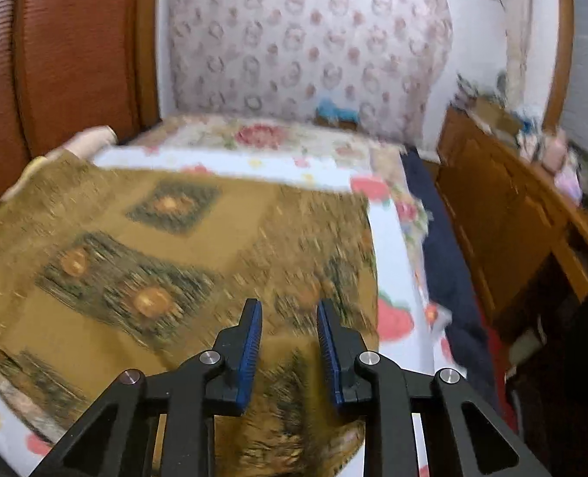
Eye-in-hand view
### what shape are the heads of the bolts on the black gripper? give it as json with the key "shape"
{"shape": "round"}

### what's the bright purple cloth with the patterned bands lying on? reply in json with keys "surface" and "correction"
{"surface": "a bed with a white and floral cover", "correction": "the cloth is brownish gold, not bright purple"}

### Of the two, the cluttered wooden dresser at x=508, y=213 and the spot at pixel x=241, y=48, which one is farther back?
The spot at pixel x=241, y=48, by depth.

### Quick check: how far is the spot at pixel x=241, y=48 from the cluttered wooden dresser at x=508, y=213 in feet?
roughly 7.0 ft

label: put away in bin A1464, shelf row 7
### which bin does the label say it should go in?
it should go in bin A1464.

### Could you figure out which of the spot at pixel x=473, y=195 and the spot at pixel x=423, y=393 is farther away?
The spot at pixel x=473, y=195 lies farther out.

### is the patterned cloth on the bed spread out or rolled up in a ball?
it's spread out across the bed, with some wrinkles.

